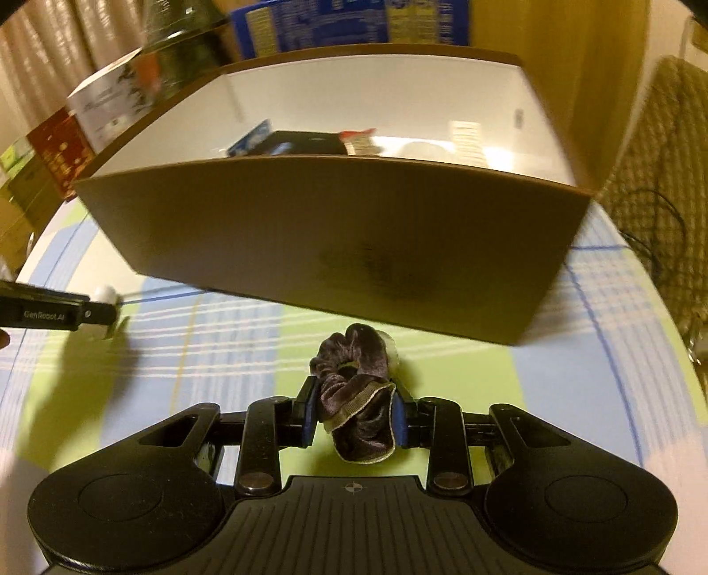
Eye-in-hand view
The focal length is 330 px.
### Say which is nearer to the lens: the brown cardboard box at pixel (336, 247) or the dark velvet scrunchie at pixel (356, 398).
the dark velvet scrunchie

### What's the depth to the spot at (384, 413) (mm)?
about 121 mm

### Checking: how far is the spot at (380, 543) from my camera right now (mm)?
about 43 mm

### Along the viewing direction, how far away is the spot at (224, 284) (mm)?
about 236 mm

### farther from camera: the spot at (522, 105) or the spot at (416, 287)?
the spot at (522, 105)

### Distance between the dark velvet scrunchie at pixel (356, 398) and the brown cardboard box at pixel (336, 247) please
Give it in mm.
about 77 mm

